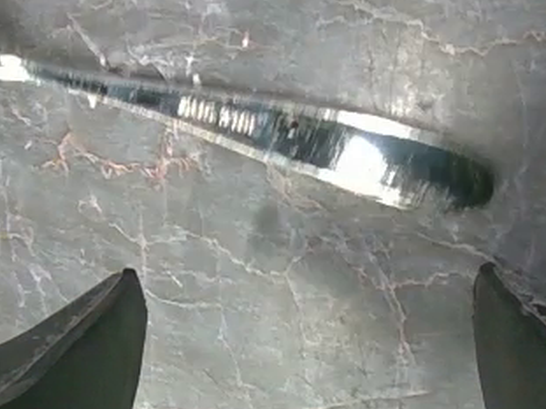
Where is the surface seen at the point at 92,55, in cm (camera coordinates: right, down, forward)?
(-4.4, -3.6, 18.7)

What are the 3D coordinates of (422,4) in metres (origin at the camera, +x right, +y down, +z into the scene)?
(0.029, -0.039, 0.146)

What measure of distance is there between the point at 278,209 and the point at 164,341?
0.050 metres

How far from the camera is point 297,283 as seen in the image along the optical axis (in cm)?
17.2

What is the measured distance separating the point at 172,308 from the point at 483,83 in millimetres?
94

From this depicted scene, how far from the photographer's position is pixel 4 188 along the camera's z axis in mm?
210

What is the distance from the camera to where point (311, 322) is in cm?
17.2

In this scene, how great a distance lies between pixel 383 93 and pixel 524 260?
0.043 m

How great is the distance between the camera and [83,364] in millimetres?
111

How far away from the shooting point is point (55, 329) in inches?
4.47

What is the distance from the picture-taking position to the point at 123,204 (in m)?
0.191

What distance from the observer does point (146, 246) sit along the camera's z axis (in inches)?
7.49

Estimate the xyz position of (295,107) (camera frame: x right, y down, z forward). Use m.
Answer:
(0.005, -0.021, 0.163)

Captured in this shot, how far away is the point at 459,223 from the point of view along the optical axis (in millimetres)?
151

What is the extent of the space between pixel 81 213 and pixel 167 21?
5.6 cm

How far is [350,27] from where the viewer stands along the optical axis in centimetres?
15.4
